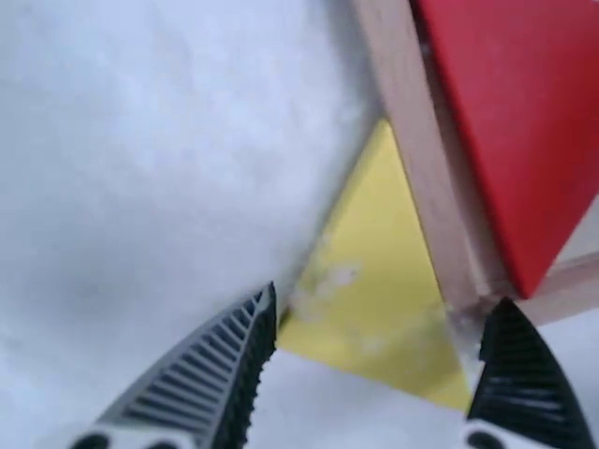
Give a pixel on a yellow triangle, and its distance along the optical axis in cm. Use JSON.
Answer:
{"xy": [374, 281], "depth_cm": 12.9}

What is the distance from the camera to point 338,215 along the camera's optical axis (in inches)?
4.81

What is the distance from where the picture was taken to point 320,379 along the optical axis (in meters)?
0.15

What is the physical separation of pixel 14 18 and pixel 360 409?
158 mm

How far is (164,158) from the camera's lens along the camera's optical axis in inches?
4.67

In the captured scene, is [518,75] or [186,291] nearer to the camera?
[518,75]

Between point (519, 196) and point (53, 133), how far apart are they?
130mm

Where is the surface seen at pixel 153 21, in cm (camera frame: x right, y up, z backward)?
(-3.6, 5.1, -10.6)

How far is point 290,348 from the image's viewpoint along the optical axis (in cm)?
13.9

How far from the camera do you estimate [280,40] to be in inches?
4.27

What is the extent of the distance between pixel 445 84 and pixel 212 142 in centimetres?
6.4

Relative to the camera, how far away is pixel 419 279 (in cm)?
12.8

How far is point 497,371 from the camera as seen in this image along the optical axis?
9.0cm

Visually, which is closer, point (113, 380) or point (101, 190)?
point (101, 190)

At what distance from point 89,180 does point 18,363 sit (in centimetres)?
7.2

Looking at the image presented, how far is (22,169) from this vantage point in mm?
118

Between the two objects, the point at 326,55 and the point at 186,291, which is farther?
the point at 186,291

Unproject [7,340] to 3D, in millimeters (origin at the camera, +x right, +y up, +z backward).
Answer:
(-95, -37, -137)
